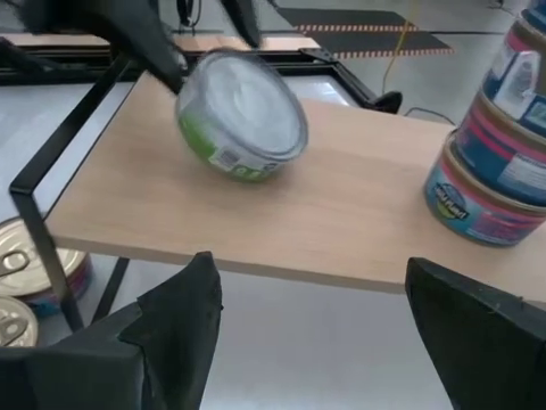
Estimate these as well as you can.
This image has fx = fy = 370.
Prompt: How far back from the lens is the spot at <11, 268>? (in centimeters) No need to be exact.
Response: Approximately 30 centimeters.

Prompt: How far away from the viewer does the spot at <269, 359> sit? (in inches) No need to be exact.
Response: Approximately 12 inches.

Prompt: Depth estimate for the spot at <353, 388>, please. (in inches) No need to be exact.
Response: Approximately 12 inches.

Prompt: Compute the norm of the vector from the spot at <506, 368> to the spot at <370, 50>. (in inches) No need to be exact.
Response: Approximately 126 inches.

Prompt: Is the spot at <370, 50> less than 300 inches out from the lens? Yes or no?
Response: Yes.

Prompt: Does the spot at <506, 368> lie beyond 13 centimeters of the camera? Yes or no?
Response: No.

